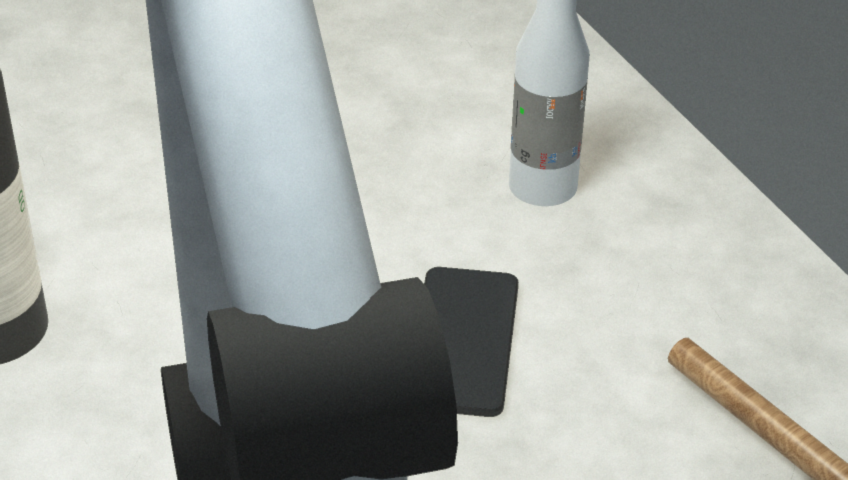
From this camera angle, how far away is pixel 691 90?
2963 mm

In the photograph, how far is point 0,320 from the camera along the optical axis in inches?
48.45

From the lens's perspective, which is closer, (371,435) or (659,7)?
(371,435)

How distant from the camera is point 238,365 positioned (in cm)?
69.3

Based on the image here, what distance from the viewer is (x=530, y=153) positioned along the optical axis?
1.376m

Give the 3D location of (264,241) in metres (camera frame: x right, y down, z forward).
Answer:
(-0.069, 0.001, 0.712)

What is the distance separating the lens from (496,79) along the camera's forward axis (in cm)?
155.0

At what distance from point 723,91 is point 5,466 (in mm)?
2016

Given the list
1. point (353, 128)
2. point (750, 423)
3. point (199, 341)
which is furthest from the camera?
point (353, 128)

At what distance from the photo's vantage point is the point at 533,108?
4.416 ft

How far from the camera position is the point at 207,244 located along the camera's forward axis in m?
0.876

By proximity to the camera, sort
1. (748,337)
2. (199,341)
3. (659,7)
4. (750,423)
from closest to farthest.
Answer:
(199,341) < (750,423) < (748,337) < (659,7)

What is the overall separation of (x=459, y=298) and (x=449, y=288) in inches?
0.55

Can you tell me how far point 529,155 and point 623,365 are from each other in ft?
0.697

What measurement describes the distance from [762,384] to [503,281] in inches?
8.66

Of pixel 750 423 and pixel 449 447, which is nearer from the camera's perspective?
pixel 449 447

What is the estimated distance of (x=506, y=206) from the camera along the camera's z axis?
1408mm

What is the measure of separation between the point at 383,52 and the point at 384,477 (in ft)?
2.966

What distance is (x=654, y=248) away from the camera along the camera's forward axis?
136.8 cm

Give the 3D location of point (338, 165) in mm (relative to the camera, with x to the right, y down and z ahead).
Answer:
(-38, -33, 727)

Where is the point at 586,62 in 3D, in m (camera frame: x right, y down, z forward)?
(0.131, -0.143, 1.330)

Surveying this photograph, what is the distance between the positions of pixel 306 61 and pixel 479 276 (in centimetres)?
61.7

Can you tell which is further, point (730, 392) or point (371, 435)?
point (730, 392)
